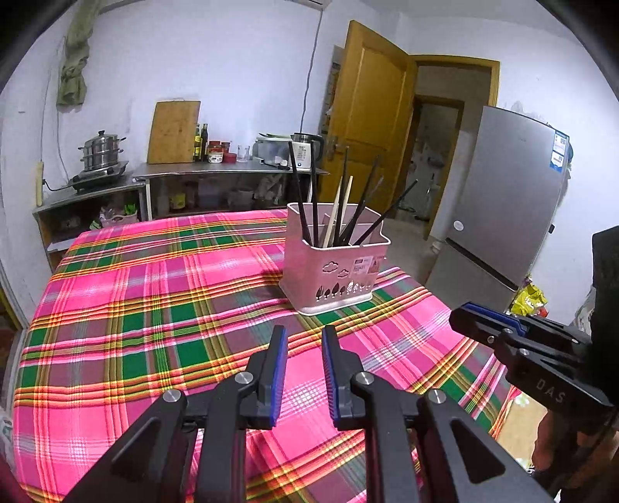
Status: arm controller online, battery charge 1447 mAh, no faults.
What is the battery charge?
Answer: The battery charge is 1447 mAh.
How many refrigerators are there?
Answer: One refrigerator
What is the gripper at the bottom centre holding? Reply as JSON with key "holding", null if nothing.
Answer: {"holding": null}
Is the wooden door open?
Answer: Yes, the wooden door is open.
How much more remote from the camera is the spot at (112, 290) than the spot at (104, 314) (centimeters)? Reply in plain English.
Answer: I'd say 4.2 centimetres.
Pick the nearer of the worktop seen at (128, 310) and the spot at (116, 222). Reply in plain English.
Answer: The closer one is the worktop seen at (128, 310).
